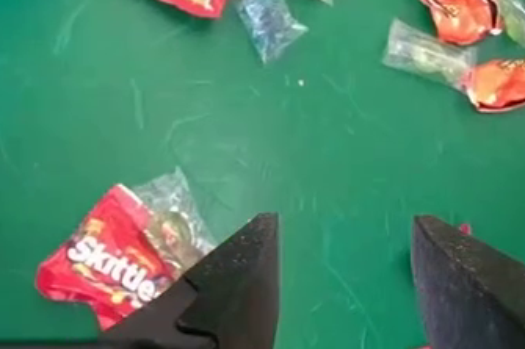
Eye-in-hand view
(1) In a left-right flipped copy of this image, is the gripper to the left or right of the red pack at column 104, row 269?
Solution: Left
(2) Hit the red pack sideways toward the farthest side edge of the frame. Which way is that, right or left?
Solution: Right
